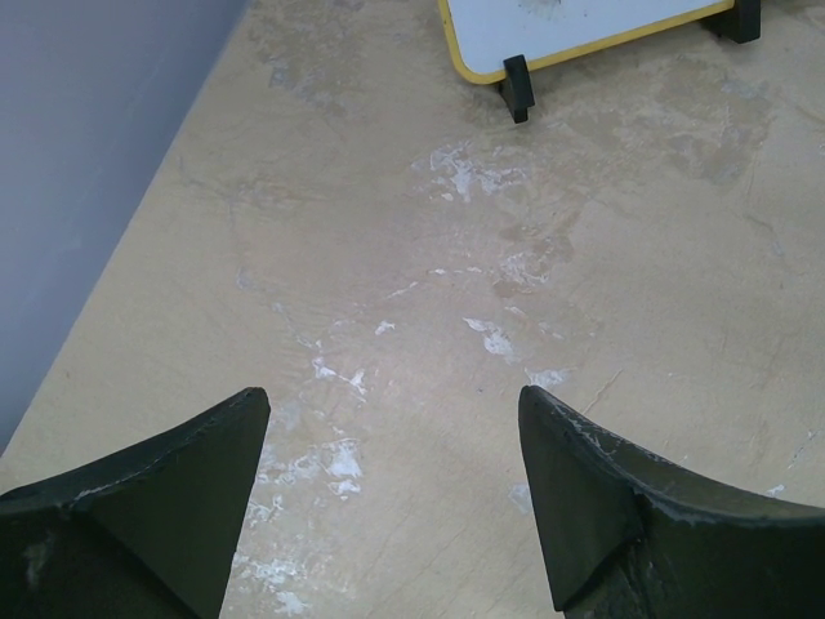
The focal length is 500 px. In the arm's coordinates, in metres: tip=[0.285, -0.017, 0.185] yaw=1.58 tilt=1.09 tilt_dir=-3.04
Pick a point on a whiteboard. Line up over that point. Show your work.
Whiteboard: at (487, 31)
Going straight down, the gripper lands at: (448, 422)
Offset right in the picture ≈ 0.034 m
Offset up in the picture ≈ 0.235 m
Picture right, in the arm's axes = (cos(yaw), sin(yaw)) = (cos(1.58), sin(1.58)) = (-0.009, 1.000)
Picture up, in the arm's axes = (-sin(yaw), cos(yaw)) = (-1.000, -0.009)
Move = offset right * picture right + offset up * picture up = 0.034 * (-0.009, 1.000) + 0.235 * (-1.000, -0.009) = (-0.235, 0.032) m
New position = tip + move = (0.285, -0.017) + (-0.235, 0.032) = (0.050, 0.015) m
Distance to move = sqrt((-0.235)^2 + 0.032^2) = 0.237 m
Lined up before moving (within 0.02 m)? 0.237 >= 0.02, so no
